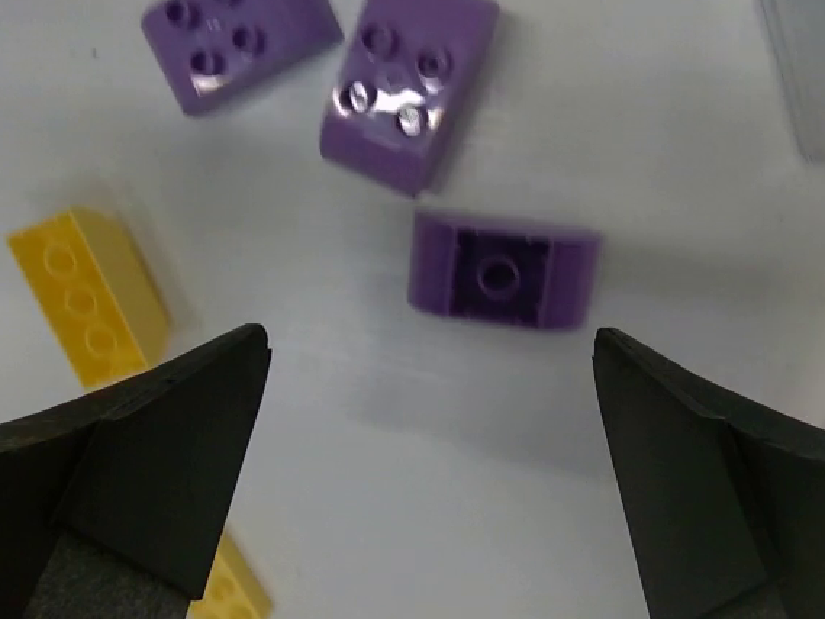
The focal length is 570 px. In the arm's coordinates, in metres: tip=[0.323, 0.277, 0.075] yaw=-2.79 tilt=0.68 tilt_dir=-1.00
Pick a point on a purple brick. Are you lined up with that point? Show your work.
Purple brick: pixel (255, 16)
Going straight down, the gripper lands at: (452, 303)
Gap right in the image ≈ -0.061 m
Gap up in the image ≈ 0.089 m
Image right, in the arm's axes = (cos(yaw), sin(yaw)) = (cos(-2.79), sin(-2.79)) = (-0.939, -0.344)
Image up, in the arm's axes = (-sin(yaw), cos(yaw)) = (0.344, -0.939)
Move = gap right * image right + gap up * image up = -0.061 * (-0.939, -0.344) + 0.089 * (0.344, -0.939) = (0.088, -0.063) m
Target = tip + move = (0.323, 0.277) + (0.088, -0.063) = (0.411, 0.214) m
Distance to move = sqrt(0.088^2 + (-0.063)^2) = 0.108 m
Lined up (within 0.02 m)? 0.108 >= 0.02, so no
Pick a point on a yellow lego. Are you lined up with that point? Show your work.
Yellow lego: pixel (81, 264)
Going straight down, the gripper lands at: (452, 303)
Gap right in the image ≈ -0.132 m
Gap up in the image ≈ 0.008 m
Image right, in the arm's axes = (cos(yaw), sin(yaw)) = (cos(-2.79), sin(-2.79)) = (-0.939, -0.344)
Image up, in the arm's axes = (-sin(yaw), cos(yaw)) = (0.344, -0.939)
Move = gap right * image right + gap up * image up = -0.132 * (-0.939, -0.344) + 0.008 * (0.344, -0.939) = (0.127, 0.038) m
Target = tip + move = (0.323, 0.277) + (0.127, 0.038) = (0.450, 0.315) m
Distance to move = sqrt(0.127^2 + 0.038^2) = 0.133 m
Lined up (within 0.02 m)? 0.133 >= 0.02, so no
